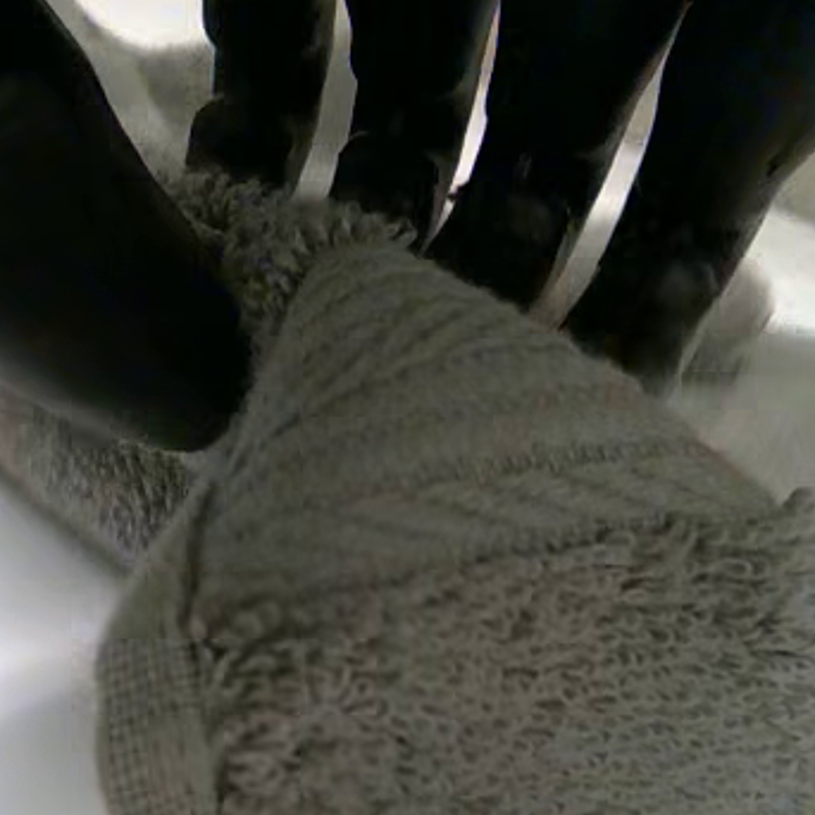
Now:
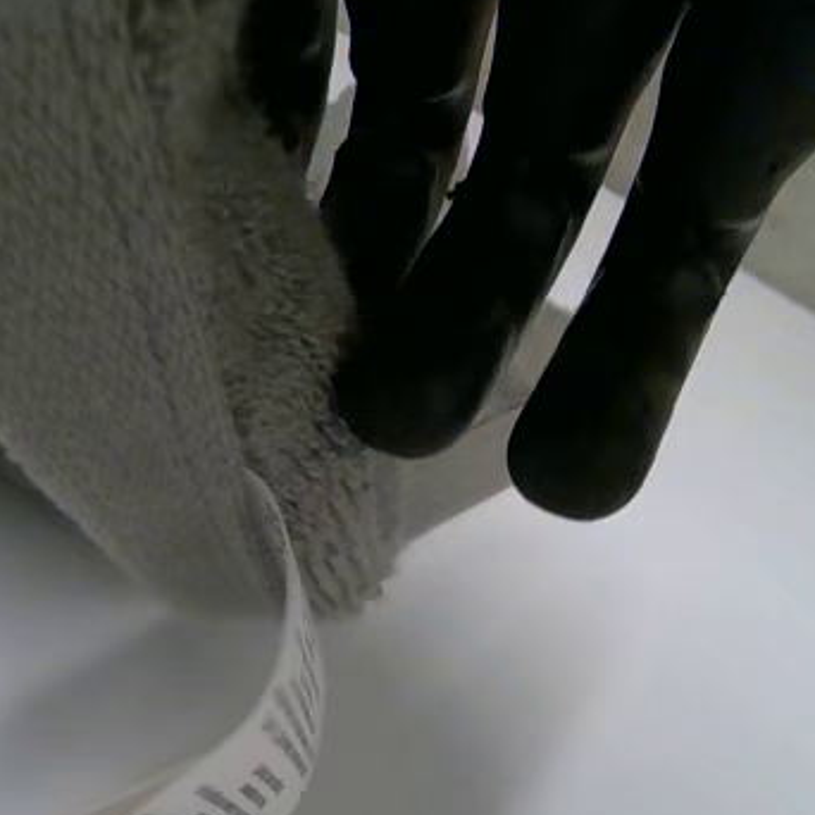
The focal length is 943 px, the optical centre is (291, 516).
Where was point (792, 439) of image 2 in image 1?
out of view
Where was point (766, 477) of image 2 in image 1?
out of view
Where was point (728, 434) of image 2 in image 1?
out of view
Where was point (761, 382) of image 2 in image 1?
out of view
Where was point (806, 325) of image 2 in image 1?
out of view
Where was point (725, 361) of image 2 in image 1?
out of view
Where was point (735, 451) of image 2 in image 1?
out of view
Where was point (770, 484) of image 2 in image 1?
out of view
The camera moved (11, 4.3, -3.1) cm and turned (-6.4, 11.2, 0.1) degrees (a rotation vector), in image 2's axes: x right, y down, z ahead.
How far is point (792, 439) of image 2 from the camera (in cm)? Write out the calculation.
Same point in image 1: out of view, so can't triangulate
Depth by eye ≈ 42.6 cm
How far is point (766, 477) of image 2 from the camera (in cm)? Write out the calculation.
Same point in image 1: out of view, so can't triangulate
Depth by eye ≈ 38.8 cm
